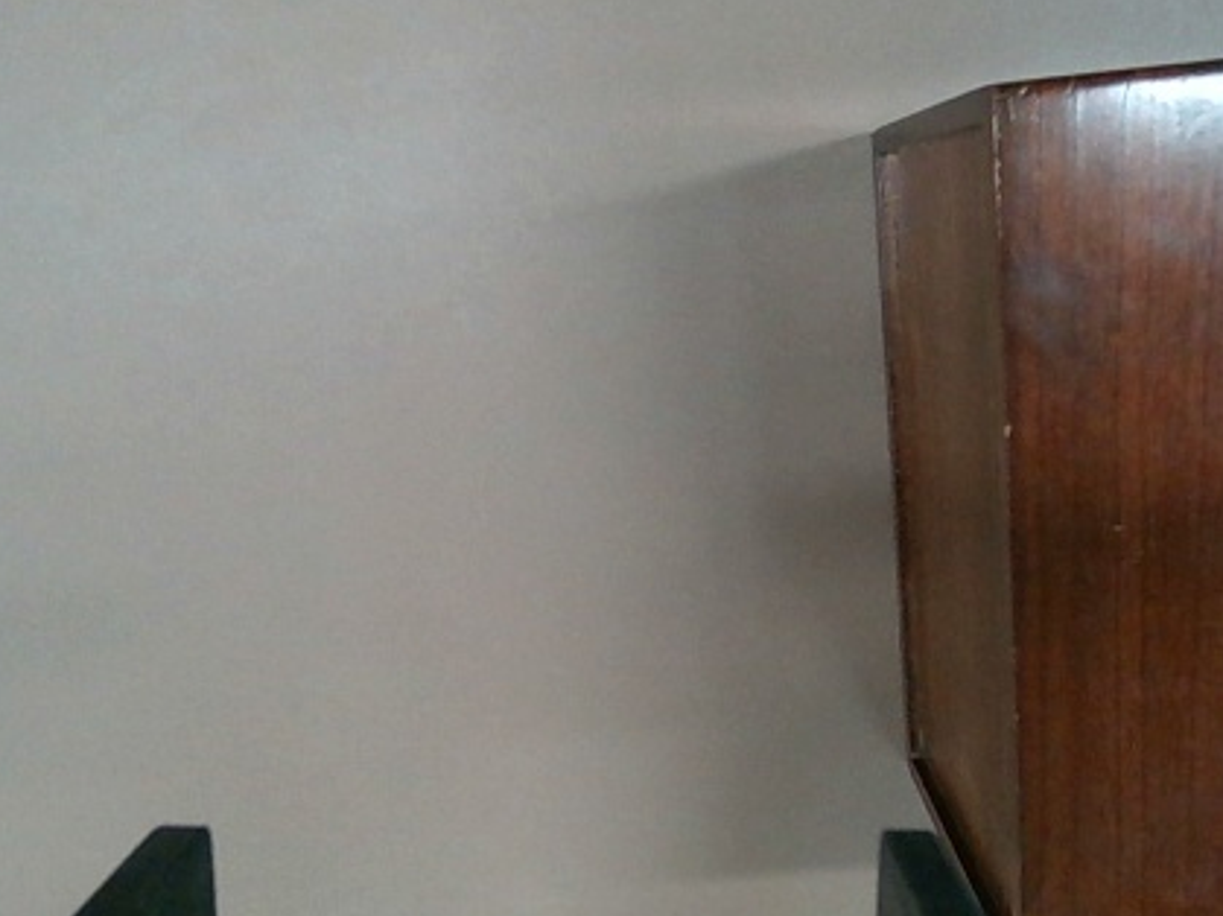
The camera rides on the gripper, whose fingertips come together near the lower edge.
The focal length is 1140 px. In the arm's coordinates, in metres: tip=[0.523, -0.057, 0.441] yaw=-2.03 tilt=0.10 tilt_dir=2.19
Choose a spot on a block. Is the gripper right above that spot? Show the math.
Block: pixel (1212, 310)
Where the gripper would land: (635, 434)
Gap right in the image ≈ 0.199 m
Gap up in the image ≈ 0.072 m
Image right, in the arm's axes = (cos(yaw), sin(yaw)) = (cos(-2.03), sin(-2.03)) = (-0.443, -0.896)
Image up, in the arm's axes = (-sin(yaw), cos(yaw)) = (0.896, -0.443)
Move = gap right × image right + gap up × image up = 0.199 × (-0.443, -0.896) + 0.072 × (0.896, -0.443) = (-0.024, -0.210) m
Goal = tip + move = (0.523, -0.057) + (-0.024, -0.210) = (0.499, -0.267) m
Distance to move = √((-0.024)² + (-0.210)²) = 0.211 m
Lined up (within 0.02 m)? 0.211 ≥ 0.02, so no
